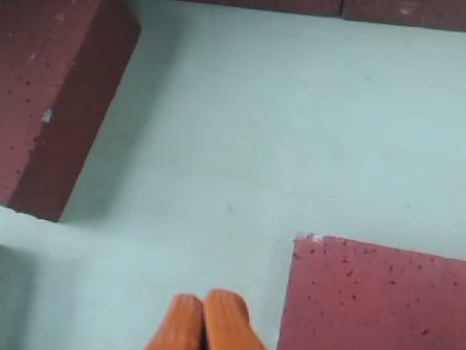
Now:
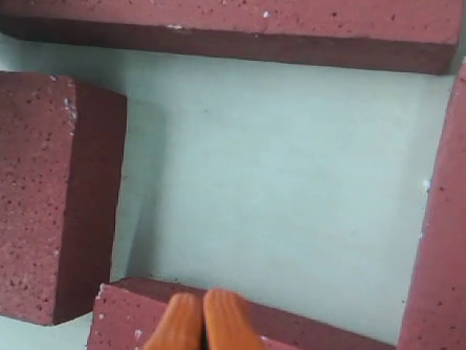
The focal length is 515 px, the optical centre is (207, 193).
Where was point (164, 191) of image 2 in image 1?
[28, 344]
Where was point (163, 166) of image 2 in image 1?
[28, 317]
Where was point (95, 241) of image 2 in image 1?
out of view
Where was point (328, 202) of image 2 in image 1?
out of view
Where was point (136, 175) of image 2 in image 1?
out of view
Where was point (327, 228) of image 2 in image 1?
out of view
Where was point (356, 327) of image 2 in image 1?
out of view
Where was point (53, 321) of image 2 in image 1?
out of view
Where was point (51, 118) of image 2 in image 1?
out of view
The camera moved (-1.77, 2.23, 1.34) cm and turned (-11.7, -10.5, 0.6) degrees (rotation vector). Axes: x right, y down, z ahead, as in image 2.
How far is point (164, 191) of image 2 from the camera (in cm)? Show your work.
Same point in image 1: (28, 344)
Lens distortion: small
Without the rotation = (28, 344) rotated by (11.7, 10.5, -0.6) degrees = (134, 232)
Shift in y = 232 - 191 = 41 px
Pixels from centre = 232 - 193 = 39 px
Depth = (focal length · move down - pixels from centre · move ahead) / shift = (515 · 2.23 - 39 · 1.34) / 41 = (1148.45 - 52.26) / 41 = 1096.19 / 41 = 26.7 cm
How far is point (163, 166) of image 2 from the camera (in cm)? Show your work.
Same point in image 1: (28, 317)
Lens distortion: small
Without the rotation = (28, 317) rotated by (11.7, 10.5, -0.6) degrees = (133, 208)
Shift in y = 208 - 166 = 42 px
Pixels from centre = 208 - 193 = 15 px
Depth = (focal length · move down - pixels from centre · move ahead) / shift = (515 · 2.23 - 15 · 1.34) / 42 = (1148.45 - 20.1) / 42 = 1128.35 / 42 = 26.9 cm
